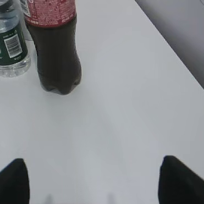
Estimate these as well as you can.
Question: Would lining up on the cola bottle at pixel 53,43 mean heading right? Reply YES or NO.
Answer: NO

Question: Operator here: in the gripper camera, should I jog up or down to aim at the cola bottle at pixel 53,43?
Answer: up

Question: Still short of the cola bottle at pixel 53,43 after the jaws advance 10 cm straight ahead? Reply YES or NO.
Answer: YES

